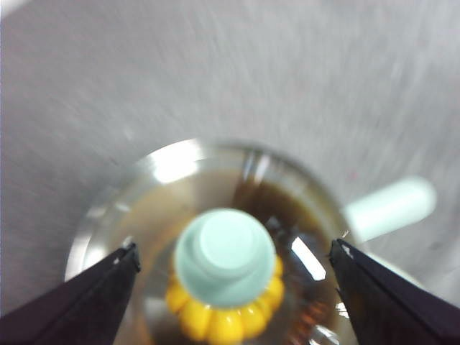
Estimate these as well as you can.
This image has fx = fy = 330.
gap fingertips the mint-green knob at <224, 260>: 2 cm
